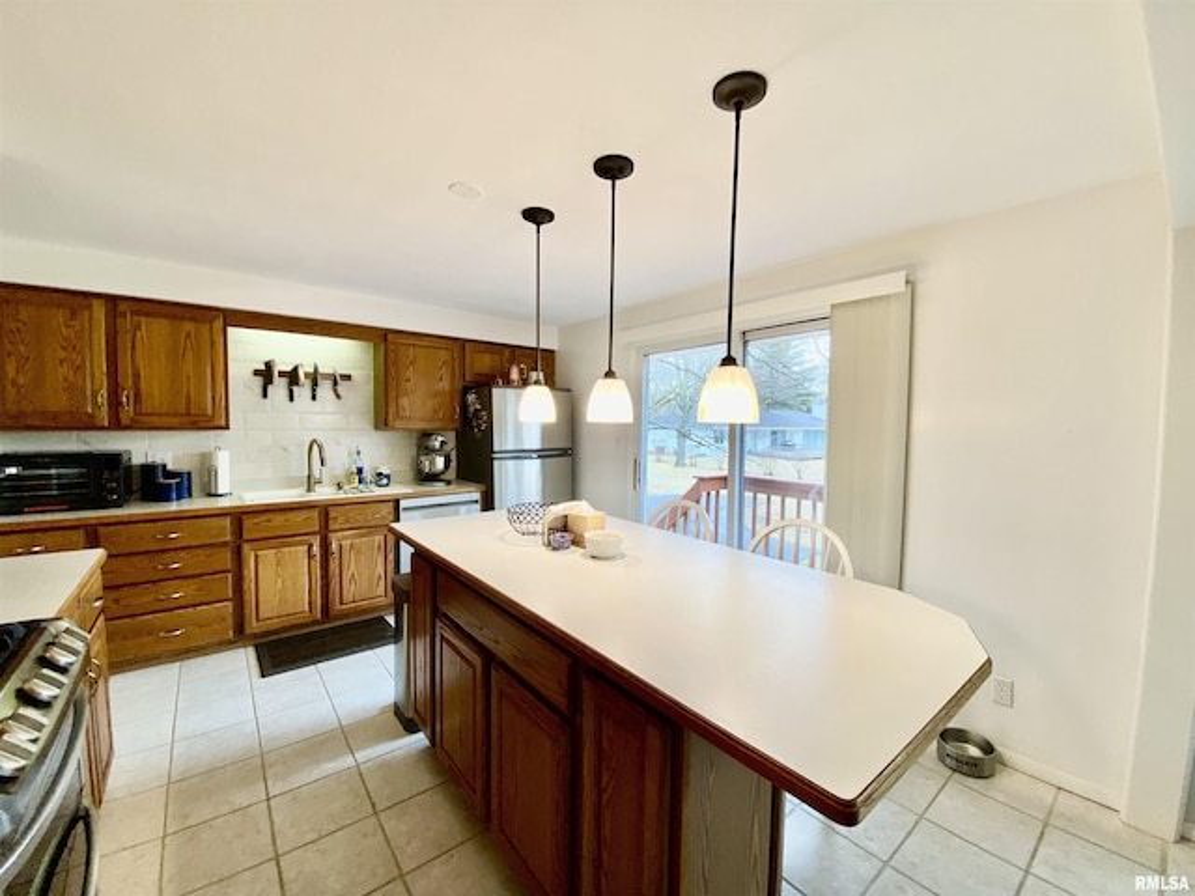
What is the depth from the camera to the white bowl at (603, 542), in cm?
172.6
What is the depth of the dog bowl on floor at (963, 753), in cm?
196.0
